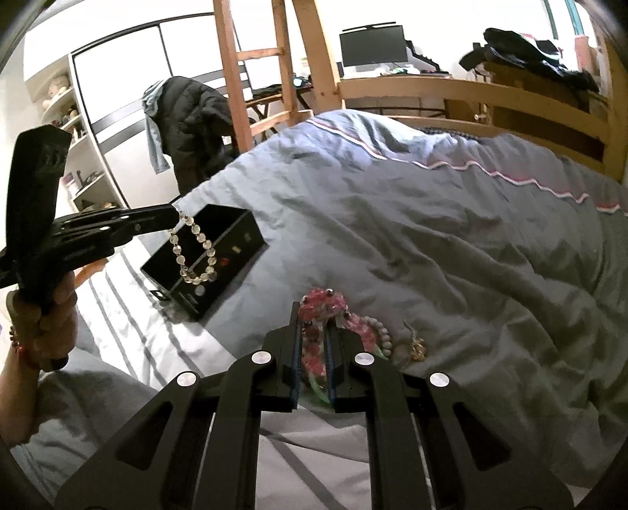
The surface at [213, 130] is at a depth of 119 centimeters.
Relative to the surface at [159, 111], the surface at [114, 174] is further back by 34 centimeters.
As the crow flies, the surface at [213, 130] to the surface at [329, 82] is 80 centimeters.
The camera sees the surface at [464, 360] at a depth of 18 centimeters.
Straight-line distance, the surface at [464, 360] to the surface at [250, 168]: 52 centimeters.
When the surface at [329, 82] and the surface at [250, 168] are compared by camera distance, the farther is the surface at [329, 82].
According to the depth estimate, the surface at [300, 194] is 41 centimeters from the camera.
